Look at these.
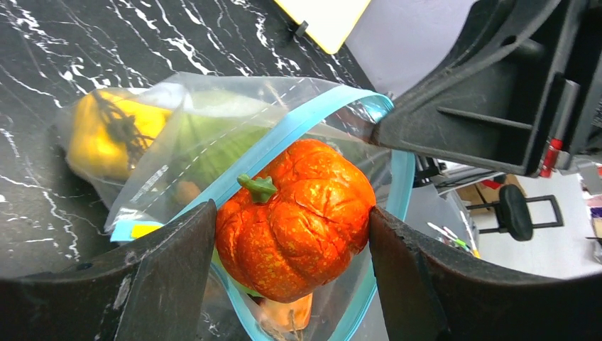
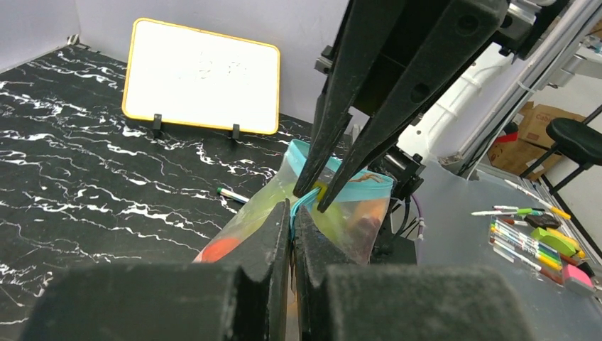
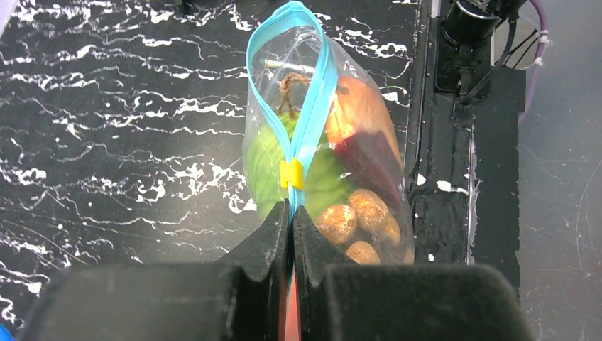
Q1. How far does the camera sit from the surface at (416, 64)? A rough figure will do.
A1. 43 cm

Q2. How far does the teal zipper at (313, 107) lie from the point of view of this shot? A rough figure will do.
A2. 15 cm

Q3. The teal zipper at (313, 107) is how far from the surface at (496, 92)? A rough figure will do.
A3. 37 cm

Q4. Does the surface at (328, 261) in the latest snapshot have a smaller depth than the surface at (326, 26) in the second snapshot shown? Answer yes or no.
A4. yes

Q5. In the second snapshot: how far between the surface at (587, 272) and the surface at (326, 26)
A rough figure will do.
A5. 74 cm

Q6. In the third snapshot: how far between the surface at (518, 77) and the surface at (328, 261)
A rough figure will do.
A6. 46 cm

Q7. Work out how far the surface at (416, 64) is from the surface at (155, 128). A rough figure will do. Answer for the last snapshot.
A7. 38 cm

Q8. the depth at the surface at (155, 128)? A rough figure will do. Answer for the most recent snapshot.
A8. 44 cm

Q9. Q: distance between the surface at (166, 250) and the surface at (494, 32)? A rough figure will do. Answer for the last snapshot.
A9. 53 cm

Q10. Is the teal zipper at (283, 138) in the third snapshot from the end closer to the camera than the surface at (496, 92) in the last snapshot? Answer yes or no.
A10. yes

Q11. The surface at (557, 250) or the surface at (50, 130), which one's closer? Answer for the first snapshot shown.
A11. the surface at (50, 130)

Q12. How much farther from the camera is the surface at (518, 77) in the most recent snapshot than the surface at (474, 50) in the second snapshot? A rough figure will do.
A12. 28 cm

